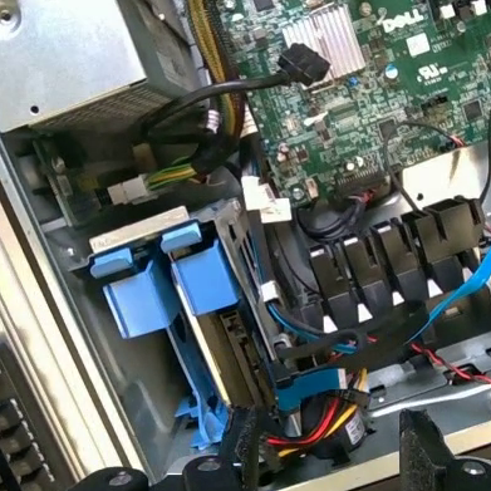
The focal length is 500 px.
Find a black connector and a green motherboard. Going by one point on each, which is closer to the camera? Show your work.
Black connector: pixel (307, 68), depth ≈ 26.4 cm
Green motherboard: pixel (432, 68), depth ≈ 33.2 cm
Comparison: 26.4 < 33.2
Answer: black connector
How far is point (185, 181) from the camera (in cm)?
29.3
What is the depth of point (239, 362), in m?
0.23
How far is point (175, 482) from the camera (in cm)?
9.7
